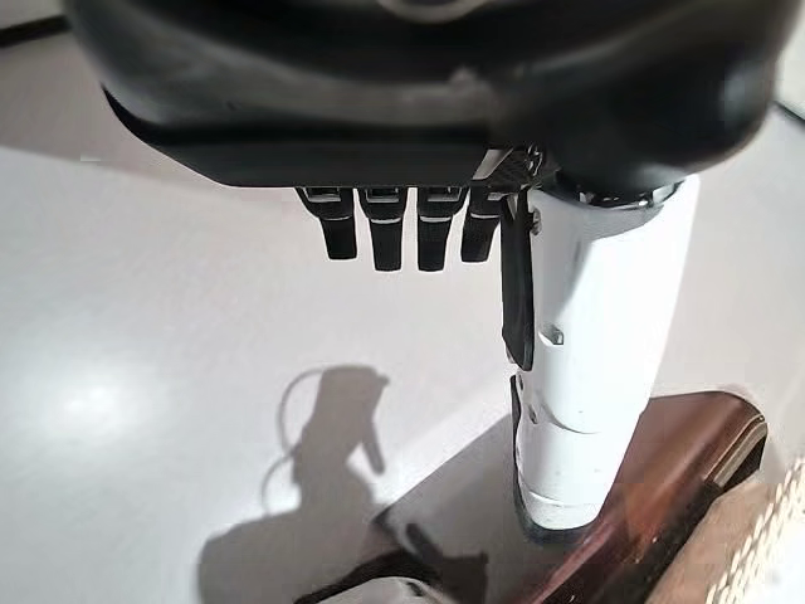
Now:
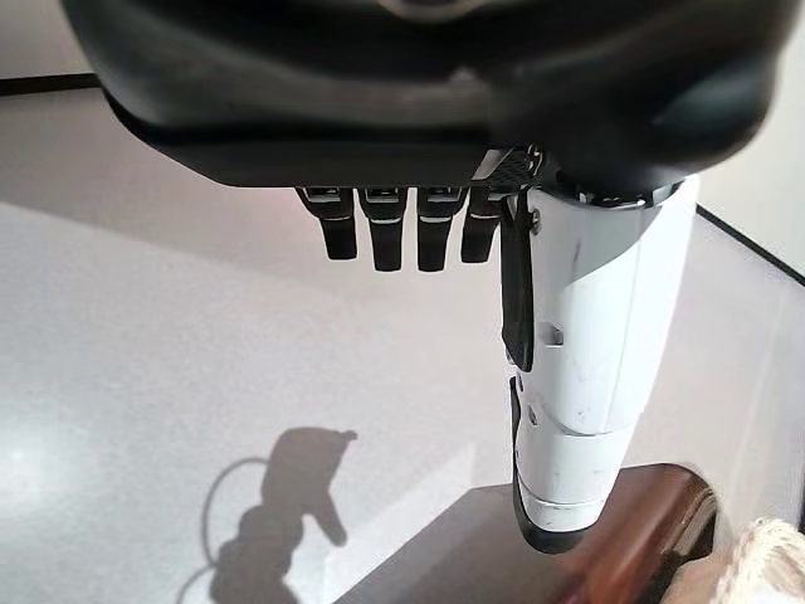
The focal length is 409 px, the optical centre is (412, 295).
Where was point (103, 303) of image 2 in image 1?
[151, 249]
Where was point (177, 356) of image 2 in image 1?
[224, 296]
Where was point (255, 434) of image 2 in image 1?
[303, 366]
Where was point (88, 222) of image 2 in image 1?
[125, 169]
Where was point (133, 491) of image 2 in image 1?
[201, 418]
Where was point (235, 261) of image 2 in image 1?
[268, 199]
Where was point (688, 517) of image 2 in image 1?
[732, 444]
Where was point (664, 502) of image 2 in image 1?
[707, 431]
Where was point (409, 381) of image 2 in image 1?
[446, 312]
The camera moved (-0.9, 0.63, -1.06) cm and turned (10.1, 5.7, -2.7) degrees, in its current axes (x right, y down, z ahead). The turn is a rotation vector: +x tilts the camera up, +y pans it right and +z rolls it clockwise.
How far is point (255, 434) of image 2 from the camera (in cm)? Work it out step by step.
In image 1: (303, 366)
Lens distortion: small
With the camera's turn undone = (303, 366) rotated by (-10.1, -5.7, 2.7) degrees = (246, 441)
Parallax in x = 246 - 255 = -9 px, too small to triangulate
Estimated depth ~ 56.2 cm
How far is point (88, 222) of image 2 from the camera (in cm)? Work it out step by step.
In image 1: (125, 169)
Lens distortion: small
With the camera's turn undone = (125, 169) rotated by (-10.1, -5.7, 2.7) degrees = (79, 223)
Parallax in x = 79 - 88 = -9 px, too small to triangulate
Estimated depth ~ 71.4 cm
